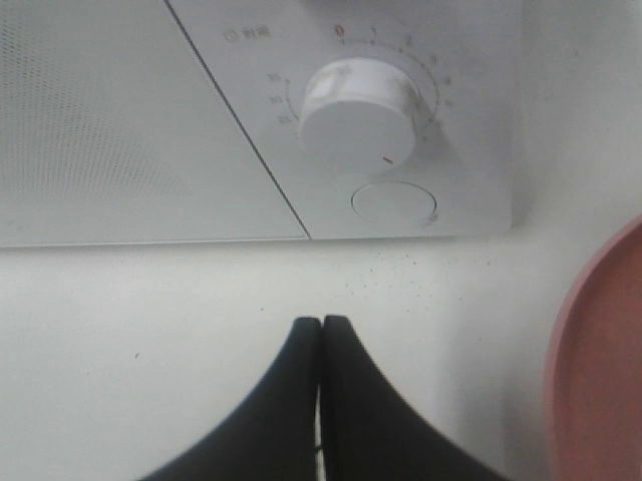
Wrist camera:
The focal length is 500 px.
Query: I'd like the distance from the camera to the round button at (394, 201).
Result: 19.4 cm.
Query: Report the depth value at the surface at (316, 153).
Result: 15.4 cm.
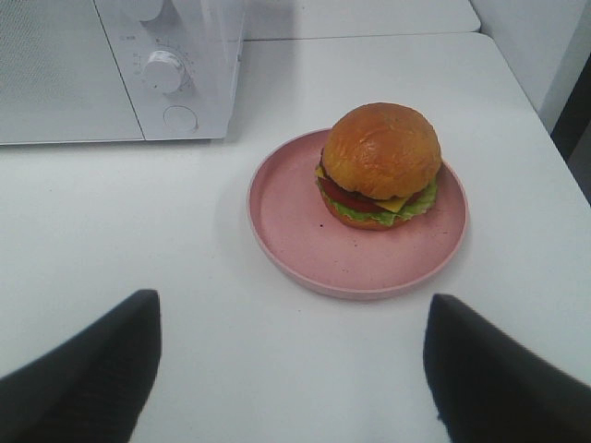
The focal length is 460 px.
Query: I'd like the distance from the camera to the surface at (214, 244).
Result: 44.2 cm.
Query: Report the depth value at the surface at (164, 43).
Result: 42.3 cm.
